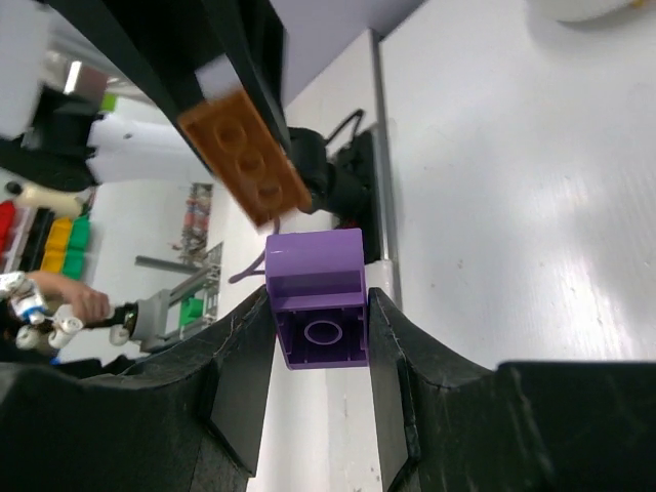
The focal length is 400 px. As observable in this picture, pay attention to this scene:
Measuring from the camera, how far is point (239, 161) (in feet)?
0.556

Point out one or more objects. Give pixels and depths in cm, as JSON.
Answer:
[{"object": "purple lego", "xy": [316, 297], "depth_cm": 13.2}]

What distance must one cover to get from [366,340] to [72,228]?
237.5 cm

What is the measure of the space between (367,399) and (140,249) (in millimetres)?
2063

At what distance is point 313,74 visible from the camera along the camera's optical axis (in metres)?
0.741

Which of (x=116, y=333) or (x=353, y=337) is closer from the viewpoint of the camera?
(x=353, y=337)

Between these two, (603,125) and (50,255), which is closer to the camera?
(603,125)

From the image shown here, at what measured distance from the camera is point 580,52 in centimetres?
36.5

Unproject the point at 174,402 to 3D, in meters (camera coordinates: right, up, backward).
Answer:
(-0.023, -0.023, -0.058)

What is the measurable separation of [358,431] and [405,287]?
0.177 m

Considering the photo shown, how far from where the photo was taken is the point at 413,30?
567mm

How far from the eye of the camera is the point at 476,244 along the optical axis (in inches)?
16.06

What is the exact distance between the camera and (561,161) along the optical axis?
357mm

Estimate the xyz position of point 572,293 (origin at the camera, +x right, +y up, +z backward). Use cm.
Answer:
(19.3, -4.0, -32.5)

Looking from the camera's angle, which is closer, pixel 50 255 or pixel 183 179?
pixel 183 179

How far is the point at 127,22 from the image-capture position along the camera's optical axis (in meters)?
0.172

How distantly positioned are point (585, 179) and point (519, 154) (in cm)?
7.2

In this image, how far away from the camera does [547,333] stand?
0.333m
